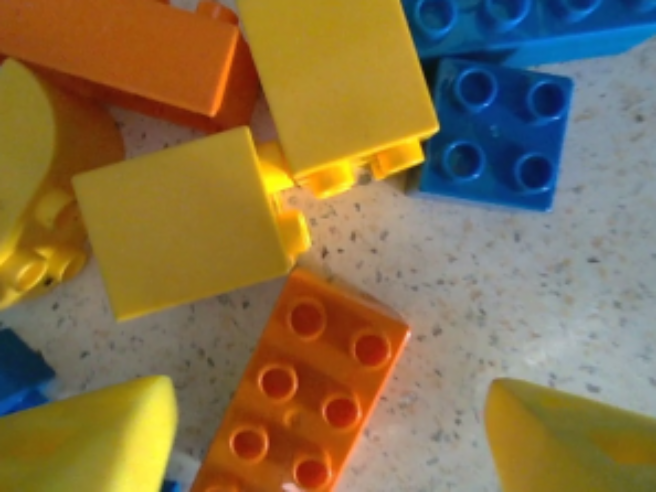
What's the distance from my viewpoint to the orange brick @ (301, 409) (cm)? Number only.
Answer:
10.3
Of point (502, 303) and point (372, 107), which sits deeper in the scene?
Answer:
point (502, 303)
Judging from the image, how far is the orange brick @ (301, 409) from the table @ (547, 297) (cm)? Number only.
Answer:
7.4
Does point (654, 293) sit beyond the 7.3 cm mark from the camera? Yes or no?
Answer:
yes
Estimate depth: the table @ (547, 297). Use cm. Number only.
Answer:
12.1
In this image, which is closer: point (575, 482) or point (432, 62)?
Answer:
point (575, 482)
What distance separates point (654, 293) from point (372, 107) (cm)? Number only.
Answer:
9.8
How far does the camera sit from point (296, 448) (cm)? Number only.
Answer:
10.3
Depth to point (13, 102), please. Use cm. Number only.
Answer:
8.7
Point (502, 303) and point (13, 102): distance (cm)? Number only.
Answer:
12.6
